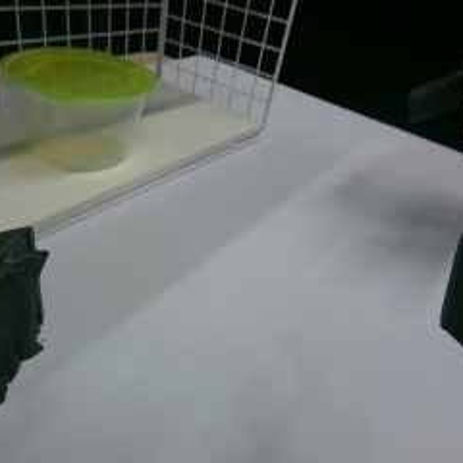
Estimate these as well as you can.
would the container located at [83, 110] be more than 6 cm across Yes.
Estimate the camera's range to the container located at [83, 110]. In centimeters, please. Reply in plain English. The distance between the lens and the container located at [83, 110] is 26.8 cm.
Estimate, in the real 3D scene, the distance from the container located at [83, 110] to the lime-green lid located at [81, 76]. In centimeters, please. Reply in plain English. The real-world distance between the container located at [83, 110] and the lime-green lid located at [81, 76] is approximately 5.9 cm.
